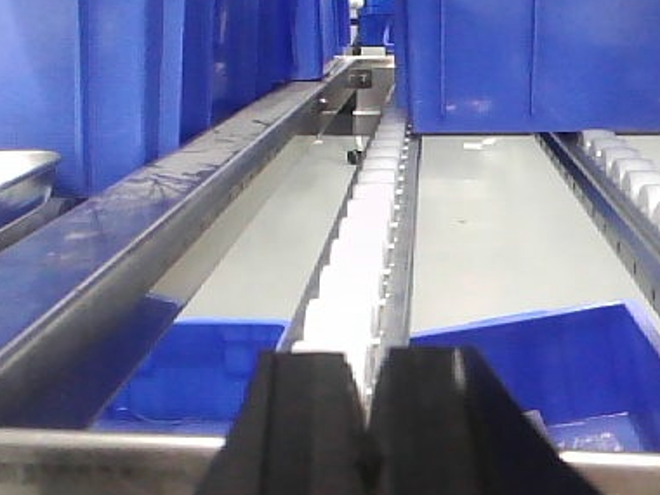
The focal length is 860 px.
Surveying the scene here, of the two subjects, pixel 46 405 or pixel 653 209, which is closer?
pixel 46 405

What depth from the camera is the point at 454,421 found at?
0.096 m

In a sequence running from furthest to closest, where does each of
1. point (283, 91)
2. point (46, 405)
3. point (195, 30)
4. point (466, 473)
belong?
point (283, 91) > point (195, 30) > point (46, 405) > point (466, 473)

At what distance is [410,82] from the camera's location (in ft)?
2.131

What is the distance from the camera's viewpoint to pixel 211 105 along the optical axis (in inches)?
21.84

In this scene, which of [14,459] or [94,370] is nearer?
[14,459]

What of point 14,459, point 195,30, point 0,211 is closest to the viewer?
point 14,459

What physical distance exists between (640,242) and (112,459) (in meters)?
0.341

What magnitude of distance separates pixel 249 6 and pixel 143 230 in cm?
43.8

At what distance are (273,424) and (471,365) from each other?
26 millimetres

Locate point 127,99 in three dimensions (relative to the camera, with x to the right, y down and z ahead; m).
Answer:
(-0.101, -0.074, 0.429)

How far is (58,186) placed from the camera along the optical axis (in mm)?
425

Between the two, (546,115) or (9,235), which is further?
(546,115)

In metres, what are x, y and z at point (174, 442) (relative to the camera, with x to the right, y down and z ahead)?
(-0.026, 0.032, 0.147)

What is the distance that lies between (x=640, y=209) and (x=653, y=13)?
0.206m

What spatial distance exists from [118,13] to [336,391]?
0.355m

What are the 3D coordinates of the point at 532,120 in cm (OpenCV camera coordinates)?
(15.3, -9.6, 64.3)

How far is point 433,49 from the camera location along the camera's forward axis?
2.092 ft

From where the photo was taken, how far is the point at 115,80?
1.398 ft

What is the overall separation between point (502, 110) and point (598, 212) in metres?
0.164

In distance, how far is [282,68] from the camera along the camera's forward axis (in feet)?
2.749

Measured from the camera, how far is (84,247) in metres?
0.294

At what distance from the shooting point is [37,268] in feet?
0.889
